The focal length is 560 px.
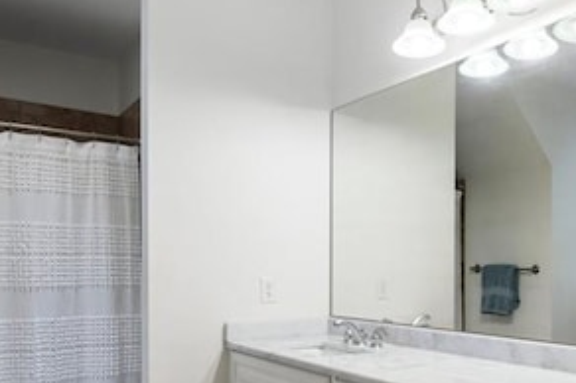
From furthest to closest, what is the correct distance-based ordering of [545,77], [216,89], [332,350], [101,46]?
[101,46] → [216,89] → [332,350] → [545,77]

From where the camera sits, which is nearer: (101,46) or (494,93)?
(494,93)

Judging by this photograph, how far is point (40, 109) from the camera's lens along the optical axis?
3.92m

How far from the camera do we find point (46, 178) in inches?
123

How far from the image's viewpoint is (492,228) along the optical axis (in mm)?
1999

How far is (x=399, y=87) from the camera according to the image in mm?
2428

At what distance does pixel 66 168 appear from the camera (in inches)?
125

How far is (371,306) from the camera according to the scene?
2469 mm

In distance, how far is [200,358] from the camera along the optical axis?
7.76ft

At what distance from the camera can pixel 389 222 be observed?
8.21ft

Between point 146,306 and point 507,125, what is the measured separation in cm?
157

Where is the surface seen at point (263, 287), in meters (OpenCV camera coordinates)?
(-0.10, 0.44, 2.53)

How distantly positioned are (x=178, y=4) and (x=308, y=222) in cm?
105

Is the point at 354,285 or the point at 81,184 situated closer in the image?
the point at 354,285

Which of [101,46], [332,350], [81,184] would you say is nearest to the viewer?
[332,350]

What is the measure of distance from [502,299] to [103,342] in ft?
7.12

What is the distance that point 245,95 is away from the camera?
2619 millimetres

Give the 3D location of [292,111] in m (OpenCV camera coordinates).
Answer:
(0.05, -0.36, 2.71)

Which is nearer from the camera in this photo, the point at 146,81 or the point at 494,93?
the point at 494,93

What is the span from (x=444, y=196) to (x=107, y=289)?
6.29 feet

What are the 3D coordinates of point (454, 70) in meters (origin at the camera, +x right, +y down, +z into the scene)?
(0.66, -0.47, 2.17)

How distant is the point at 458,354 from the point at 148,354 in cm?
123

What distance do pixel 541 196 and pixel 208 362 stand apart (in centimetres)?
151
